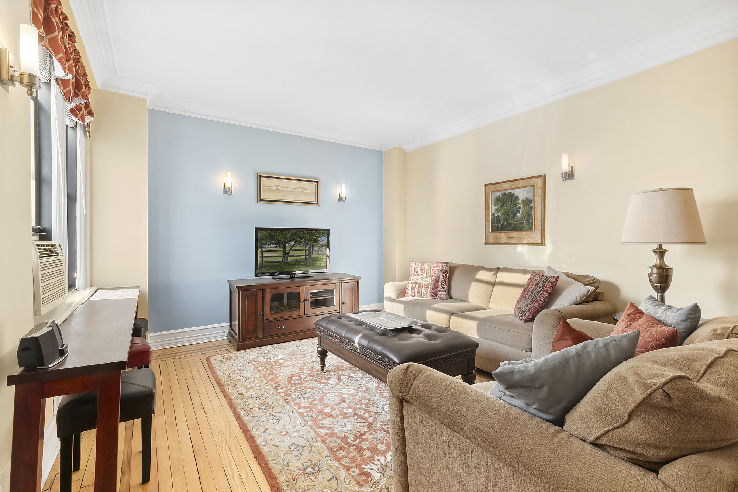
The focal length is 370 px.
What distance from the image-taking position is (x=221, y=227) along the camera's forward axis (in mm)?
4254

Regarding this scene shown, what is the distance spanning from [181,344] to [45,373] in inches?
121

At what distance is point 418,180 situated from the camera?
525 cm

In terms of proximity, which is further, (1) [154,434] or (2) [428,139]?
(2) [428,139]

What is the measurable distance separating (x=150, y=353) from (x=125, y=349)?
949mm

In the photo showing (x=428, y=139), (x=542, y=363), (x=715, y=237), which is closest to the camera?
(x=542, y=363)

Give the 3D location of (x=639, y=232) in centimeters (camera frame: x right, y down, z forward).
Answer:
(179, -9, 244)

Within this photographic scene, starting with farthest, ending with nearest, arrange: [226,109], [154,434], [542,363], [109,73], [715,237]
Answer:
[226,109]
[109,73]
[715,237]
[154,434]
[542,363]

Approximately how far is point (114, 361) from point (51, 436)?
3.84 feet

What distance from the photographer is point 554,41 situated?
2.79 metres

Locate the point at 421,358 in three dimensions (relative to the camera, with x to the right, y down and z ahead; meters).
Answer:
(0.33, 0.70, 2.30)

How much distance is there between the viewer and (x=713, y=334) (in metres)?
1.34

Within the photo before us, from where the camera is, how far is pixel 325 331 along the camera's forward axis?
10.0 ft

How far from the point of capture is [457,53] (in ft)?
9.75

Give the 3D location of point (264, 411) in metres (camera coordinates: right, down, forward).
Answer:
(-0.70, 1.11, 2.46)

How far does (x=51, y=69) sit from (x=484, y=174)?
384cm

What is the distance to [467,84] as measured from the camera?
3557 mm

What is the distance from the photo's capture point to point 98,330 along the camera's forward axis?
1700mm

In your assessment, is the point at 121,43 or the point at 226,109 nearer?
the point at 121,43

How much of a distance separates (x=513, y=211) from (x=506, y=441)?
3325mm

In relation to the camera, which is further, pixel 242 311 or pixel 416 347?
pixel 242 311

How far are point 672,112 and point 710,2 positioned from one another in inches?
28.1

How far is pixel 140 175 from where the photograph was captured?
3.46 metres
